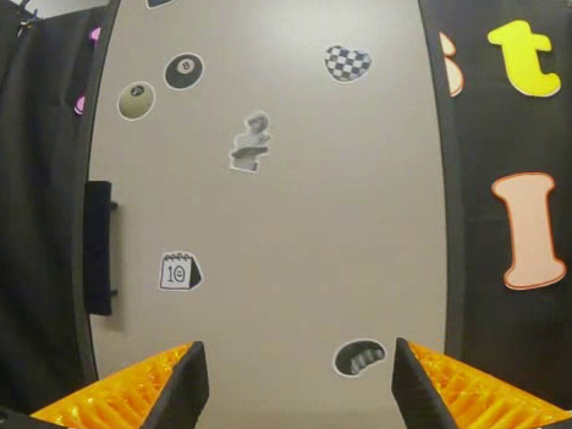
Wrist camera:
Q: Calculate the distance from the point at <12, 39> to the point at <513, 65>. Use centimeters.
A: 170.3 cm
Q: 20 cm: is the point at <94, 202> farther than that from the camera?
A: yes
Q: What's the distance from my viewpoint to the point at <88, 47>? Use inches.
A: 40.9 in
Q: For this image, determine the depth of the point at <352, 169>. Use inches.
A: 13.2 in
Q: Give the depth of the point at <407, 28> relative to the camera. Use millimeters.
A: 333 mm
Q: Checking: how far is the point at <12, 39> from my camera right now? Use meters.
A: 1.022 m
